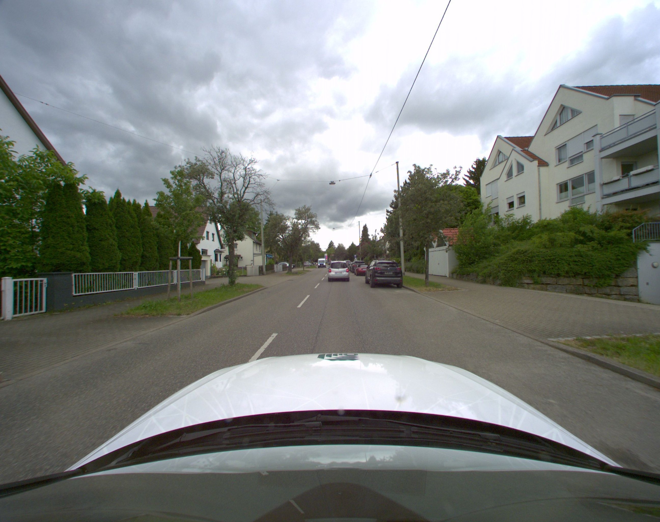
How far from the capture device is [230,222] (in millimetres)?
14687

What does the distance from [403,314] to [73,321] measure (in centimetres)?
928

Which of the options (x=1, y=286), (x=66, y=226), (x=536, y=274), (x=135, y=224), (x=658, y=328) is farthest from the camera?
(x=536, y=274)

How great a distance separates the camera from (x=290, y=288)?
15069 mm

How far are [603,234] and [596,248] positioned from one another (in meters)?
0.75

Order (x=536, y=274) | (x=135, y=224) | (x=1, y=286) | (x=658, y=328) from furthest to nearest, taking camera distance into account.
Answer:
(x=536, y=274)
(x=135, y=224)
(x=1, y=286)
(x=658, y=328)

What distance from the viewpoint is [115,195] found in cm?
1084

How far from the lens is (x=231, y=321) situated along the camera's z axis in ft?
22.5

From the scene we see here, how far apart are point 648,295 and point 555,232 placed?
4.63 meters

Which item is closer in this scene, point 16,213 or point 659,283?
point 16,213

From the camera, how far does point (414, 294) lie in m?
11.4

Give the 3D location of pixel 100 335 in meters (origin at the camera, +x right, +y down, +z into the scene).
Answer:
(-5.36, 1.73, 5.66)

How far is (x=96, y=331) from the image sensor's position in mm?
6025

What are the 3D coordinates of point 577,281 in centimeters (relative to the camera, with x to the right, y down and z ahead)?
(1155, 104, 1172)

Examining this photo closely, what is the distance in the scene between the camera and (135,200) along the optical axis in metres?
12.2

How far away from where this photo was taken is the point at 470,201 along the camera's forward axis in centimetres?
2281

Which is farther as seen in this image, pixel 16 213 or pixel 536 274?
pixel 536 274

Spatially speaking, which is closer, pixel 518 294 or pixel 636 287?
pixel 518 294

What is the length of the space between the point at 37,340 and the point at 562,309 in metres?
12.9

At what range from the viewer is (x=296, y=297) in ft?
36.6

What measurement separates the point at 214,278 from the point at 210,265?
2.02 meters

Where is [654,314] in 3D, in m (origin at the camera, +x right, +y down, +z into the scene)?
(7.71, 1.30, 5.95)

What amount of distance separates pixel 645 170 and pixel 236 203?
73.0 feet
